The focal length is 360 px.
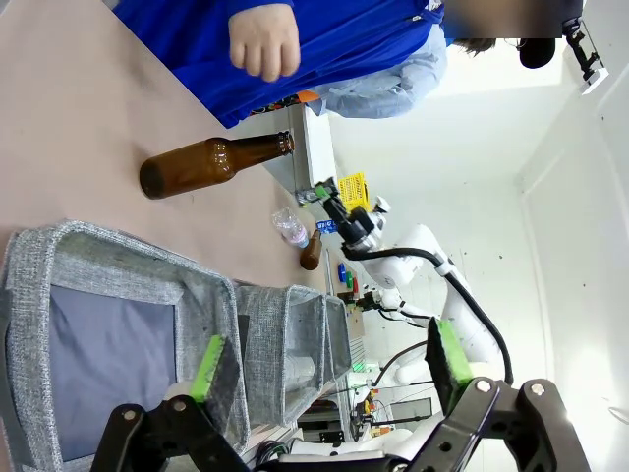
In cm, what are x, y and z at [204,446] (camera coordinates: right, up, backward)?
(-2.9, -5.4, -8.0)

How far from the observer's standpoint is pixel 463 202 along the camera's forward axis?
363.9cm

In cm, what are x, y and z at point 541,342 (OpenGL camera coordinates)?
(232.6, -103.3, -305.2)

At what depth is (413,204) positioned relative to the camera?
3.832 metres

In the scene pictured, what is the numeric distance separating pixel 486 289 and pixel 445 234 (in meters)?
0.734

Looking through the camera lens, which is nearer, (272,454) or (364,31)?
(364,31)

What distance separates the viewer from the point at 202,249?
1.687 ft

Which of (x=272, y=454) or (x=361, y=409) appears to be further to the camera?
(x=361, y=409)

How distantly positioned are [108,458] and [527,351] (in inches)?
153.60

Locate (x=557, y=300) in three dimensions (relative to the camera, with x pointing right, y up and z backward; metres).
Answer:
(2.291, -0.547, -2.787)

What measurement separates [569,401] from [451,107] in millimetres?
2848

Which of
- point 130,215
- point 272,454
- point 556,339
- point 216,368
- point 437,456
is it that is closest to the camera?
point 437,456

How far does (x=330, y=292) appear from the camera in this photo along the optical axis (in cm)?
198.7

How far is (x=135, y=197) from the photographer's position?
37.8 cm

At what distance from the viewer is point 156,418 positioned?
0.089 metres

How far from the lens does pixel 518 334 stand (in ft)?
10.374

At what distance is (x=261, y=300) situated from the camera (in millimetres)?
498

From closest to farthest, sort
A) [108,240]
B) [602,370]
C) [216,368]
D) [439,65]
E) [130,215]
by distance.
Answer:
[216,368]
[108,240]
[130,215]
[439,65]
[602,370]

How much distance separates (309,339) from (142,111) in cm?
55.5

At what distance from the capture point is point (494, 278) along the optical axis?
11.050 feet

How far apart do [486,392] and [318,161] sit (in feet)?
4.941

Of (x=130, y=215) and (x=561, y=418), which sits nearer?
(x=561, y=418)

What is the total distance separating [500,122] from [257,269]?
2514 millimetres
